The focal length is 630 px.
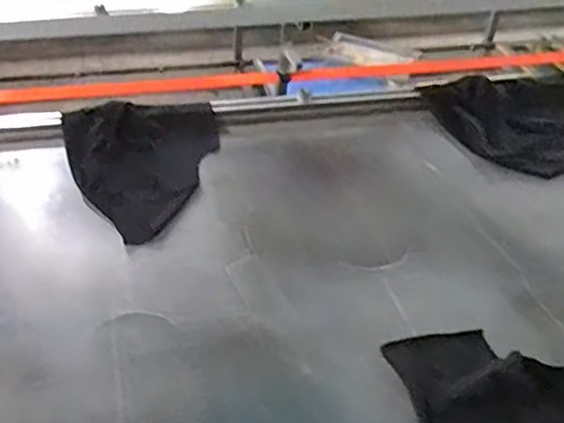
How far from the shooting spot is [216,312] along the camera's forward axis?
1068 mm

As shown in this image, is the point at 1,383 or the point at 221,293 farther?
the point at 221,293

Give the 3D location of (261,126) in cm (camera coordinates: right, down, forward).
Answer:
(-5.5, -21.4, 159.3)

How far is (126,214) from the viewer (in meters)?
1.265

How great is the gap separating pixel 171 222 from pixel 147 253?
0.314 feet

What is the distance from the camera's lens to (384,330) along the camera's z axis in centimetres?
107.3

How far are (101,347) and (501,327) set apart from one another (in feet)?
2.175

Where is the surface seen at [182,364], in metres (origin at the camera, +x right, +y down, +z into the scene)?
(-0.160, 0.244, 0.982)

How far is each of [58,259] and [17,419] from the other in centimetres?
35.4

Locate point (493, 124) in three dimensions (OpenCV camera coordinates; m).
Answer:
(0.522, -0.217, 1.681)

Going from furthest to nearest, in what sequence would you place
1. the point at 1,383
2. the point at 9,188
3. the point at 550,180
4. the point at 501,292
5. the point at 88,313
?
the point at 550,180 → the point at 9,188 → the point at 501,292 → the point at 88,313 → the point at 1,383

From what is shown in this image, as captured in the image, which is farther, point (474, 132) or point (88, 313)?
point (474, 132)

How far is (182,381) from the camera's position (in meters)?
0.956

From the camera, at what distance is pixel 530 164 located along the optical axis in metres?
1.567

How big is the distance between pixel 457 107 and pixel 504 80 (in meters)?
0.275

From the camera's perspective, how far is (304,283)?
115.6cm

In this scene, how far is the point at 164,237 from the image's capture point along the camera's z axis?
121.8 centimetres

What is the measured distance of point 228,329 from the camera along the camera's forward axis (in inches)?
40.95

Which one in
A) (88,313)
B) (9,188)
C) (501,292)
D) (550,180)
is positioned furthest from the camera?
(550,180)

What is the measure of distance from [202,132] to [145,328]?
2.063 ft

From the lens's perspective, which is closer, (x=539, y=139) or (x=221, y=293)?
(x=221, y=293)

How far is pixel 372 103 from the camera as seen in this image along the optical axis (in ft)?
5.584

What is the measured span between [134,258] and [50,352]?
0.259 meters
